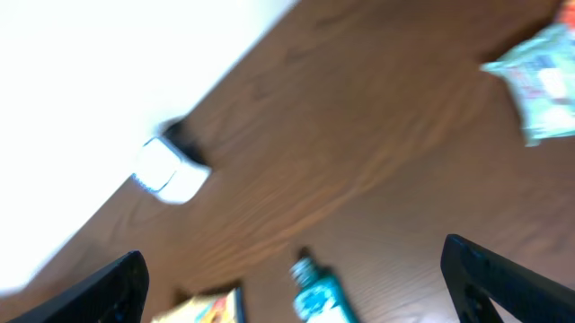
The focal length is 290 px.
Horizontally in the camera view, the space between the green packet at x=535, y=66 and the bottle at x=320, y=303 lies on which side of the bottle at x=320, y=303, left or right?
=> right
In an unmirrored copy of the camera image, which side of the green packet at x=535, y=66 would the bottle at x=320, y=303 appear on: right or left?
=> left
